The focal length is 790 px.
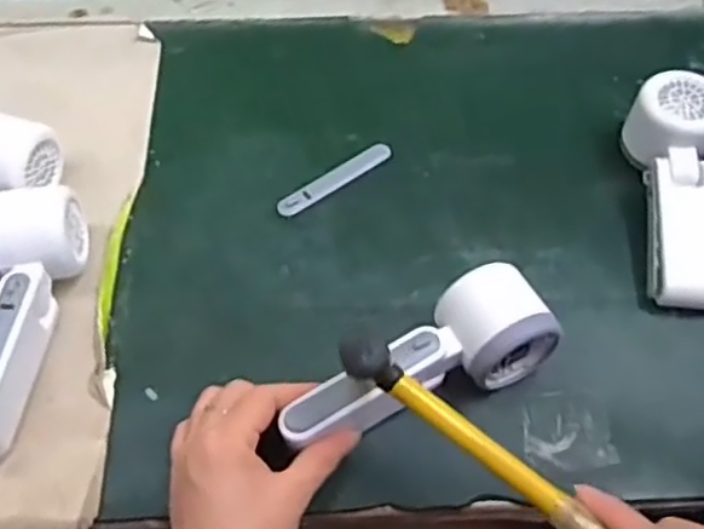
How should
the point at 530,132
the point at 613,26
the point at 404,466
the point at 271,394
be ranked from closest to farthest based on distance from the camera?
the point at 271,394 < the point at 404,466 < the point at 530,132 < the point at 613,26

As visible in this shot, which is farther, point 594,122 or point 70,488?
point 594,122

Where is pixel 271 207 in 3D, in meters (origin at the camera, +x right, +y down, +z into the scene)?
(-0.056, -0.040, 0.545)

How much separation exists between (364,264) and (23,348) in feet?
0.710

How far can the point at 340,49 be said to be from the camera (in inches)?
24.57

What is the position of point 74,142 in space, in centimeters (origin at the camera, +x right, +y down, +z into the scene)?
(-20.3, -8.9, 57.2)

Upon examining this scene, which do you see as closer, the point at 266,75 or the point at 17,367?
the point at 17,367

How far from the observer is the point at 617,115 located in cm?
59.6

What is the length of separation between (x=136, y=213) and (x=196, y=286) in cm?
7.5

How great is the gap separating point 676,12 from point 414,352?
1.351ft

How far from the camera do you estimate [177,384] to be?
0.474 m

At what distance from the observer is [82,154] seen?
56.6 centimetres

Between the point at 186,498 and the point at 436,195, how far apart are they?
0.891 feet

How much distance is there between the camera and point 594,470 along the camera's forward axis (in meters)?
0.441

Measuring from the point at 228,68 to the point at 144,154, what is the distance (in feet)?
0.318

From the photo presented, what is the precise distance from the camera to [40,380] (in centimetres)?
46.3

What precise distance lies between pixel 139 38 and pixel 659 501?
19.71 inches

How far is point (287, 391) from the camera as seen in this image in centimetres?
42.4

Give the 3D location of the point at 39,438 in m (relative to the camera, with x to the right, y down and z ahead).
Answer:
(-0.179, 0.100, 0.449)

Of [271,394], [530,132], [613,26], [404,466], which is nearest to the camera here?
[271,394]

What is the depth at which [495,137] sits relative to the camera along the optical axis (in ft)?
1.916

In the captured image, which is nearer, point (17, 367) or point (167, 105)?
point (17, 367)

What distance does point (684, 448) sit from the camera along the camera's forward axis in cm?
45.2
